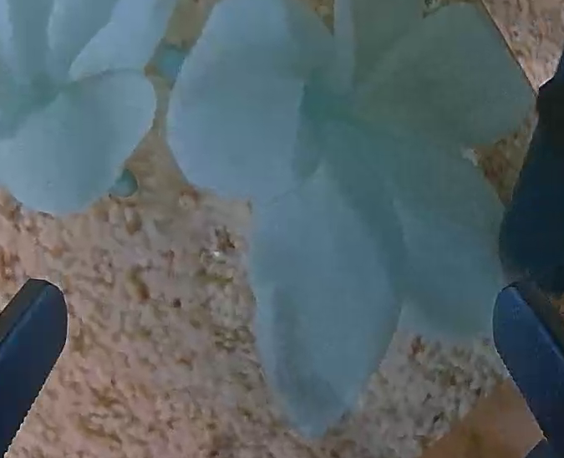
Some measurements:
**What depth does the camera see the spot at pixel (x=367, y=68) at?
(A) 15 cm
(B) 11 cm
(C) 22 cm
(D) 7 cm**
C

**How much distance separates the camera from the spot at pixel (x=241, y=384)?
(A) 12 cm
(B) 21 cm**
B

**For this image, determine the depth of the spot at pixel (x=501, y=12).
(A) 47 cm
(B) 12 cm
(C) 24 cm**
C

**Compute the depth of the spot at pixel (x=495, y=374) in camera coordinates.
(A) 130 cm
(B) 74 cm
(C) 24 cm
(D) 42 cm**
C

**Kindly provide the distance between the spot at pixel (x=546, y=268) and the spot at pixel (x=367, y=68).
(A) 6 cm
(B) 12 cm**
B

